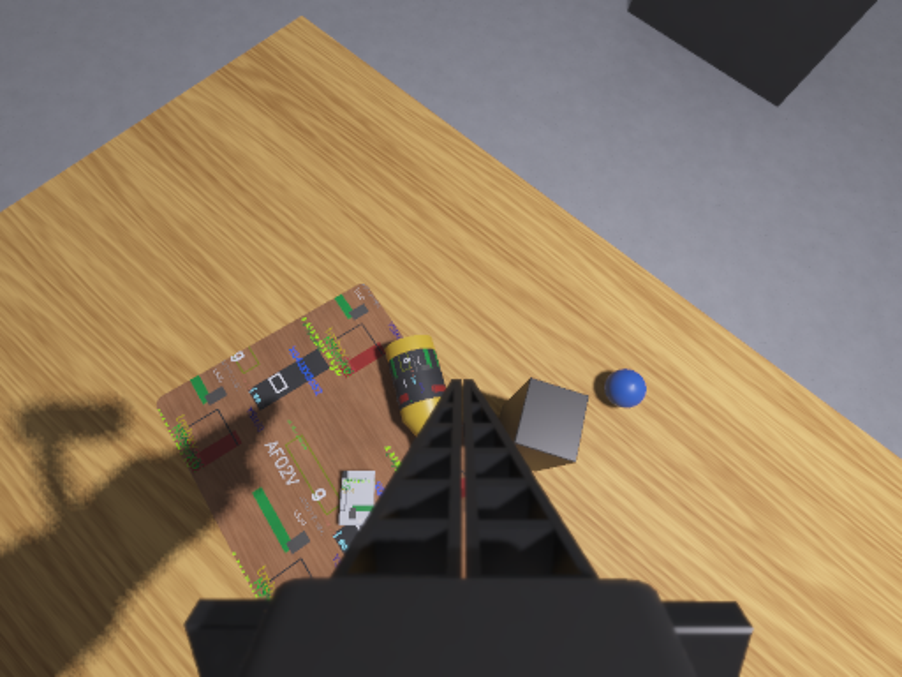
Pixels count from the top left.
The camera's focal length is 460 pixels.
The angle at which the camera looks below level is 70 degrees.
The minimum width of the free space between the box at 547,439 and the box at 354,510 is 4.7 inches.
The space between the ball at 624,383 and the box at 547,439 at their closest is 2.7 inches.
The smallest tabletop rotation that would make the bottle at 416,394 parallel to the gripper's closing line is 74 degrees.
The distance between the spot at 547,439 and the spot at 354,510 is 8.1 inches.
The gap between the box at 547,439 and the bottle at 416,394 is 1.7 inches.
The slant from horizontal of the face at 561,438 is 0 degrees.
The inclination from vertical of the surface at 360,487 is 90 degrees.
